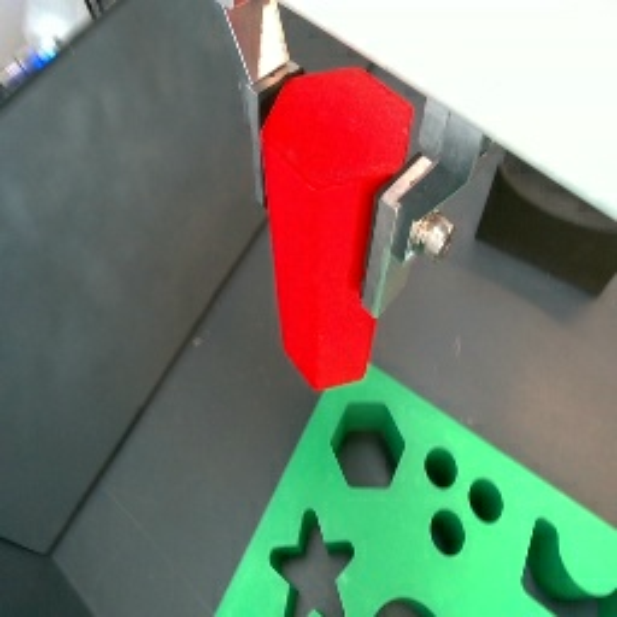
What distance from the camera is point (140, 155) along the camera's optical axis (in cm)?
35.8

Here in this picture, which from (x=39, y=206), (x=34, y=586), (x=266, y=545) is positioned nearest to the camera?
(x=266, y=545)

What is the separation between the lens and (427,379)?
34.2cm

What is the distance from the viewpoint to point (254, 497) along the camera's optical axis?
1.040 ft

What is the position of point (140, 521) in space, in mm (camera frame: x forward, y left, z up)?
(319, 136, -135)

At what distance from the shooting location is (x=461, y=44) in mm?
70

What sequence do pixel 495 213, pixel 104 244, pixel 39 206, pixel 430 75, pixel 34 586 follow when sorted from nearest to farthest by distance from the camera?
pixel 430 75 → pixel 34 586 → pixel 39 206 → pixel 104 244 → pixel 495 213

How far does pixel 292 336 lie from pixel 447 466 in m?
0.170

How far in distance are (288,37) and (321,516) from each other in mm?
402

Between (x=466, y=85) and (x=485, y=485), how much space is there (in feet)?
0.814

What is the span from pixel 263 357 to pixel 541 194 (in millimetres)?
323

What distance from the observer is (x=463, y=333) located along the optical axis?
35.6 cm

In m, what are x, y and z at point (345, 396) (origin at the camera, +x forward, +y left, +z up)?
(0.292, -0.034, -0.049)

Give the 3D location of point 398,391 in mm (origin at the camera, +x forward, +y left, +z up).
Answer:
(289, -75, -46)

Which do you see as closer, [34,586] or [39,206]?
[34,586]

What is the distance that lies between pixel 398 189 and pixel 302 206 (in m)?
0.029

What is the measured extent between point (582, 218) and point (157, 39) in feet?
1.469

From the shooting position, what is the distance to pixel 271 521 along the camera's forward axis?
0.856ft

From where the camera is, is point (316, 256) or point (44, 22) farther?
point (44, 22)

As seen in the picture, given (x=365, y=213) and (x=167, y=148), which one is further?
(x=167, y=148)

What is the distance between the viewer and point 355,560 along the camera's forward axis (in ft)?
0.806

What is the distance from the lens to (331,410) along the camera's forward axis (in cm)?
28.9

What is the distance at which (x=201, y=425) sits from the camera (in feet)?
1.142
